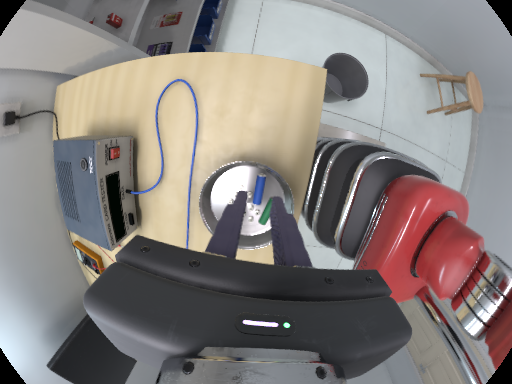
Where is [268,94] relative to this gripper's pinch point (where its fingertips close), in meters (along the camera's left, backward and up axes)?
(-0.017, -0.052, 0.169)

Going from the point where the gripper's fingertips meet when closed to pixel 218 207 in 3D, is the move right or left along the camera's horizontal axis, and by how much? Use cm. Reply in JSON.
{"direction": "left", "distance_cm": 6.9}

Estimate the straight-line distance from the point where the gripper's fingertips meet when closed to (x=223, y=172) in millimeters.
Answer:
105

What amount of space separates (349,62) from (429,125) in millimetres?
950

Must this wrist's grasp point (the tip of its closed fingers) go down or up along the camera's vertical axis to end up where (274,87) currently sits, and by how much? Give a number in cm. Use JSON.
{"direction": "up", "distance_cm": 18.1}

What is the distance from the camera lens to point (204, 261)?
70 mm

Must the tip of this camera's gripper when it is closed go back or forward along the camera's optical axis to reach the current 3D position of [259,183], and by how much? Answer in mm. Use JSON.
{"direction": "forward", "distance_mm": 69}

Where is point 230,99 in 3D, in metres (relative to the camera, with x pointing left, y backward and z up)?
(0.041, -0.264, 0.149)

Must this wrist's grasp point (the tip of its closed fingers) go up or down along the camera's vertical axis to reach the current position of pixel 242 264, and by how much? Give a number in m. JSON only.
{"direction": "down", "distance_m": 0.018}

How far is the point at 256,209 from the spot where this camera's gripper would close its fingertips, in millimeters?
98

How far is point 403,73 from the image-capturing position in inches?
31.10

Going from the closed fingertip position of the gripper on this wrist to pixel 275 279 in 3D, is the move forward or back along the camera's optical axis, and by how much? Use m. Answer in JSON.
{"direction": "back", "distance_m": 0.141}

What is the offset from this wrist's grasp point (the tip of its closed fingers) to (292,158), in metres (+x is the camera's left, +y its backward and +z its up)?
(-0.057, -0.083, 0.068)

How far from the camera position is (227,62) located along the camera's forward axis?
243 mm

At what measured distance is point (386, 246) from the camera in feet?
0.903

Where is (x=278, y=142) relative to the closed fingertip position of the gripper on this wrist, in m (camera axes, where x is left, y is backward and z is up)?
(-0.033, -0.076, 0.093)

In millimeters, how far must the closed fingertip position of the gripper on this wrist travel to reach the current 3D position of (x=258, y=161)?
107

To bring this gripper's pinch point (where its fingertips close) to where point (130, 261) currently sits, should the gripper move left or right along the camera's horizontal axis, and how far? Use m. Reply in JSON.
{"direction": "left", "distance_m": 0.054}

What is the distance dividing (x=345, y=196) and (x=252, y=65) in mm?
363
